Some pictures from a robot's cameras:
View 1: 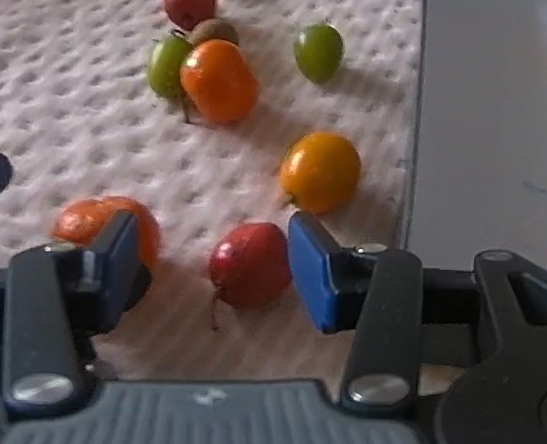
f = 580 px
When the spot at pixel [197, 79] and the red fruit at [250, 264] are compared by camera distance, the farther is the spot at pixel [197, 79].
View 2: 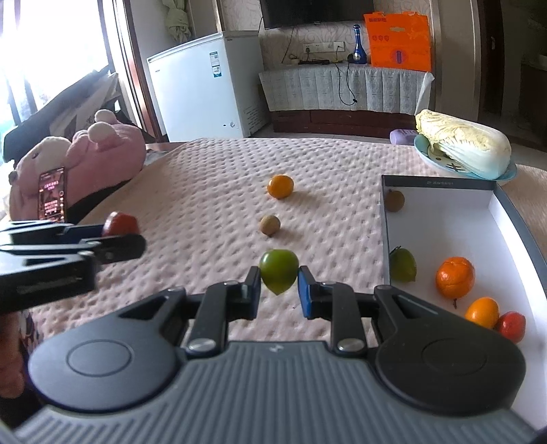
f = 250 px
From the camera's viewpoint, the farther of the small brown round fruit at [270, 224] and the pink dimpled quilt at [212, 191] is the pink dimpled quilt.
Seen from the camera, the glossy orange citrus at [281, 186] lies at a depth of 0.35 m.
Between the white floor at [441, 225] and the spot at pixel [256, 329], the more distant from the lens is the white floor at [441, 225].
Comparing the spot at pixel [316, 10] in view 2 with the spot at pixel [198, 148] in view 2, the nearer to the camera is the spot at pixel [198, 148] in view 2.
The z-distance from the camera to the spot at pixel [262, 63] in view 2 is 1.92 m.
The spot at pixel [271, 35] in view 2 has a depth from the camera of 1.81 m.
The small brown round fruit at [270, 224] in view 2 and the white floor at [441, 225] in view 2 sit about 0.21 m from each other.
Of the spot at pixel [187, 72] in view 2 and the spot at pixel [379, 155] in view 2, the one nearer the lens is the spot at pixel [379, 155] in view 2.
